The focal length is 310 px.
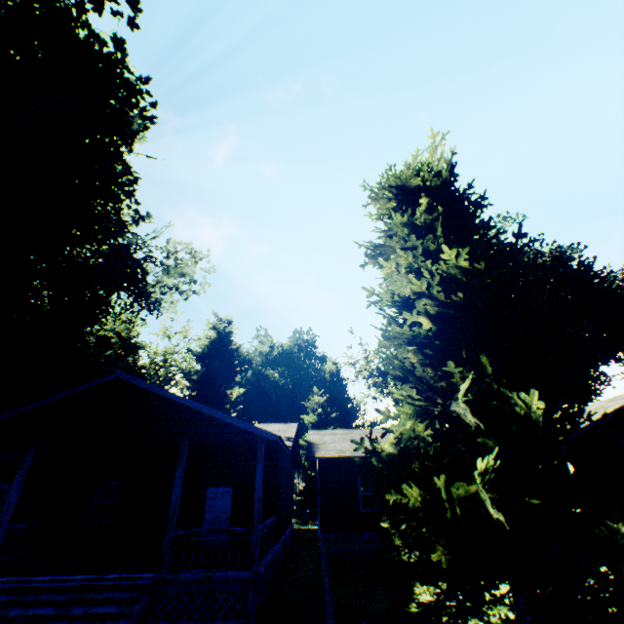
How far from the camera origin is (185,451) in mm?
10047

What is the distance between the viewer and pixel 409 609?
8.66 meters

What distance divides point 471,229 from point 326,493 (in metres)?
14.5

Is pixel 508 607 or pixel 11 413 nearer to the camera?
pixel 508 607

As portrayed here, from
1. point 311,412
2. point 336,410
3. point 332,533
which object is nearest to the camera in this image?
point 332,533

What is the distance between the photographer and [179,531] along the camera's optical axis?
29.6 feet

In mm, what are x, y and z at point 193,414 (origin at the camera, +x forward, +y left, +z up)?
(10586, 4019, -3490)

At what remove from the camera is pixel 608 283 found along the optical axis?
33.4 metres

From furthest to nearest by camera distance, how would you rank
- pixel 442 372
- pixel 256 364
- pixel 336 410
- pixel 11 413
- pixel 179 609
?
pixel 256 364 → pixel 336 410 → pixel 11 413 → pixel 179 609 → pixel 442 372

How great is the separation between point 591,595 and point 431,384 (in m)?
4.13

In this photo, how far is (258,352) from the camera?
73438mm

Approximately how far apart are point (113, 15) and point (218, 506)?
22535 mm

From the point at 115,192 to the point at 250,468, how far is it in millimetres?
16413

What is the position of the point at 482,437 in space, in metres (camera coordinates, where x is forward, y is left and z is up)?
(6.07, -3.31, -2.44)

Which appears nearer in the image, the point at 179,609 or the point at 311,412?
the point at 179,609

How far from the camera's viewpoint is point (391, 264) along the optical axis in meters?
8.39

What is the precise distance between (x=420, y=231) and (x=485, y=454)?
6.01 metres

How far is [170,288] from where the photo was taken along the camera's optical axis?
26797 mm

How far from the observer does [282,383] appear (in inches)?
2173

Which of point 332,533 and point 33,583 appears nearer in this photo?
point 33,583

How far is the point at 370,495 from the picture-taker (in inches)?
978

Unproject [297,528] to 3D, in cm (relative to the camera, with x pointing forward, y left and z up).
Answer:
(2795, 127, -1944)

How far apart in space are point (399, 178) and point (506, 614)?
1271 centimetres
